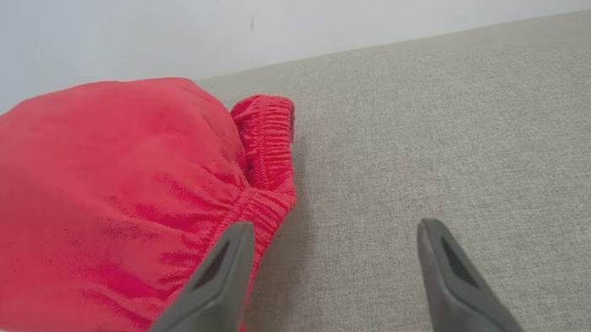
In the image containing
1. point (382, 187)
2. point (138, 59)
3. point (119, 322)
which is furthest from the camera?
point (138, 59)

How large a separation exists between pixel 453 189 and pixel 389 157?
43 millimetres

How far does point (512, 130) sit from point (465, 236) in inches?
3.27

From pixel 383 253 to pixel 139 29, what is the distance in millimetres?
513

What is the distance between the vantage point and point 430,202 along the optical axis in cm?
18.5

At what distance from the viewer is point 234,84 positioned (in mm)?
351

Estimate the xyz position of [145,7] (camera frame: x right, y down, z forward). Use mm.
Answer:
(-180, -191, 562)

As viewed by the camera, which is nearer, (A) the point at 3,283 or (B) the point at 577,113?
(A) the point at 3,283

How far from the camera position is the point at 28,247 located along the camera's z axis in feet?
0.49

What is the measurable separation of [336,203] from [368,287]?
5.3 cm

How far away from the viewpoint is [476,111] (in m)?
0.24

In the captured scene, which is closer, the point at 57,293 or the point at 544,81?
the point at 57,293

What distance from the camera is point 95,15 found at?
1.883ft

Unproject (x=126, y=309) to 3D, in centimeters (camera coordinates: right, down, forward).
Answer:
(-5.6, 4.8, 13.9)

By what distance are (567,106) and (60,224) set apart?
0.25 meters

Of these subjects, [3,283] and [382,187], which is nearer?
[3,283]

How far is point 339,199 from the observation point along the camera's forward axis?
202 mm

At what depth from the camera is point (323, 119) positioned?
270 mm

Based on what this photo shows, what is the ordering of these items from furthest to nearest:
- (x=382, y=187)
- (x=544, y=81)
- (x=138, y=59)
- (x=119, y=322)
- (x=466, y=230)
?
(x=138, y=59) > (x=544, y=81) > (x=382, y=187) > (x=466, y=230) > (x=119, y=322)

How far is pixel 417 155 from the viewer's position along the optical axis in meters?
0.21

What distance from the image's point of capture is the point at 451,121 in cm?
23.4

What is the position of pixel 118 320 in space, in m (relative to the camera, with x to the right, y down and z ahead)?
(-0.058, 0.051, 0.139)

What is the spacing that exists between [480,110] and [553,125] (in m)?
0.04
